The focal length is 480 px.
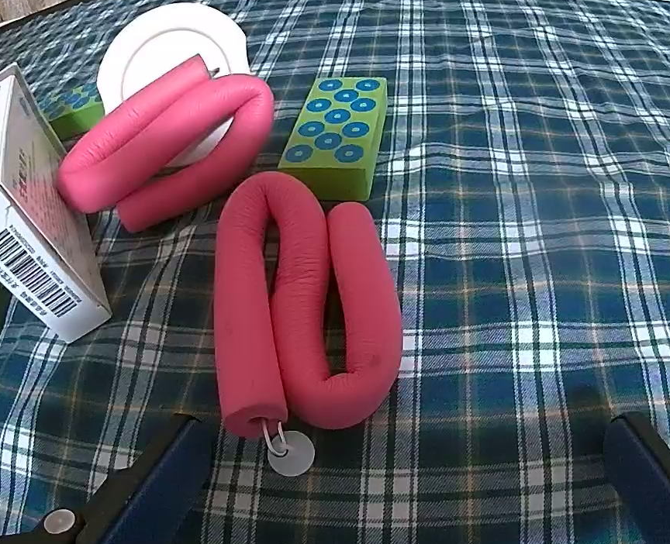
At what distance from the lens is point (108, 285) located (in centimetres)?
15.8

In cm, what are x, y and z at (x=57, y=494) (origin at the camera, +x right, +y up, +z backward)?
(-8.5, -6.4, -11.4)

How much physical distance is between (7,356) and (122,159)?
0.273 feet

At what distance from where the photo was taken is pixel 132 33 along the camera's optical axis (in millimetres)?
164

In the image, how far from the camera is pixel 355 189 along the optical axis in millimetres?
159

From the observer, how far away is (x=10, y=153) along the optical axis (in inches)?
4.45

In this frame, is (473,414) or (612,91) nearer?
(473,414)

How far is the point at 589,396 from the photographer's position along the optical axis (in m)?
0.112

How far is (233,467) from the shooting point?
4.52 inches

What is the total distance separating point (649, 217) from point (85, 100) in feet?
0.878

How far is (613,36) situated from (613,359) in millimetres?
225

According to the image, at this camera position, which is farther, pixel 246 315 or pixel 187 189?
pixel 187 189

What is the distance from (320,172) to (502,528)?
120 mm

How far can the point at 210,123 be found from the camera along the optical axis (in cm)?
16.1

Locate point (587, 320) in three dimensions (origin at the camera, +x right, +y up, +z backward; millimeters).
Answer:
(73, -14, -125)

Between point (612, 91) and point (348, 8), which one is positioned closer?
point (612, 91)

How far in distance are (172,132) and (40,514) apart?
0.433ft

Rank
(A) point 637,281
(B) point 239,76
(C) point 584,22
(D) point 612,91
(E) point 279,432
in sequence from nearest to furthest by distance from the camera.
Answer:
1. (E) point 279,432
2. (A) point 637,281
3. (B) point 239,76
4. (D) point 612,91
5. (C) point 584,22

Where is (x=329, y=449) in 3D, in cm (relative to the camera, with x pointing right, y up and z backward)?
(-0.2, -4.5, -11.5)

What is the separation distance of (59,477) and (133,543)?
66 mm

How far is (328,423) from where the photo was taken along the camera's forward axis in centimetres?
11.0

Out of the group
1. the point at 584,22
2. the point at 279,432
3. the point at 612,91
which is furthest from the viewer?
the point at 584,22

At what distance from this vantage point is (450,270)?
142 millimetres
